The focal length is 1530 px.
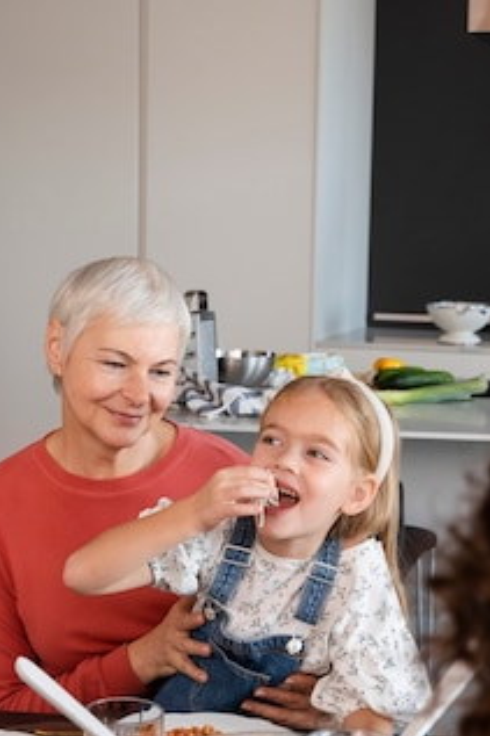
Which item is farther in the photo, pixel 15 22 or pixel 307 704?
pixel 15 22

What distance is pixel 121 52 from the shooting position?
16.4 feet

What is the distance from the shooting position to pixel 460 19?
17.4 ft

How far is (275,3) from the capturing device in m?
4.85

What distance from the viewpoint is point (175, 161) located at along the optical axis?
4993mm

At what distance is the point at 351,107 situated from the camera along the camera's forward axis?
5215mm

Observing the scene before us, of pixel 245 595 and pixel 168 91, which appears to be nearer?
pixel 245 595

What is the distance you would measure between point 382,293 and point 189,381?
192 centimetres

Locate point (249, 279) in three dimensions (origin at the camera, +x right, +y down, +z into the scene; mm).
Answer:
(14, -283, 4973)

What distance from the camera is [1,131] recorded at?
202 inches

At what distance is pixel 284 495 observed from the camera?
199 cm

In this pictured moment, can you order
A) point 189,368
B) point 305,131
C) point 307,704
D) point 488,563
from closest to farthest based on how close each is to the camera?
point 488,563, point 307,704, point 189,368, point 305,131

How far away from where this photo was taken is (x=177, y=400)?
3.67 meters

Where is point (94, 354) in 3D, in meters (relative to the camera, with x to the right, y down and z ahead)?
(-0.21, -0.02, 2.14)

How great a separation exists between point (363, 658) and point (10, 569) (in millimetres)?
530

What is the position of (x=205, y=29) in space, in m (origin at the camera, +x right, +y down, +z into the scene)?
(-0.13, -1.07, 4.92)

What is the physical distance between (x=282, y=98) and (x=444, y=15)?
2.64ft

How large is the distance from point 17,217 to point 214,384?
1614 millimetres

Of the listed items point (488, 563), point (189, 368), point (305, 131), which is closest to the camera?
point (488, 563)

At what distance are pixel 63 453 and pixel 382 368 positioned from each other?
78.5 inches

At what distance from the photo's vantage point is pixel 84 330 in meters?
2.16

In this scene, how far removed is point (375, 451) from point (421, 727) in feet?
2.35

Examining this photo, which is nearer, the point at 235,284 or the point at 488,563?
the point at 488,563
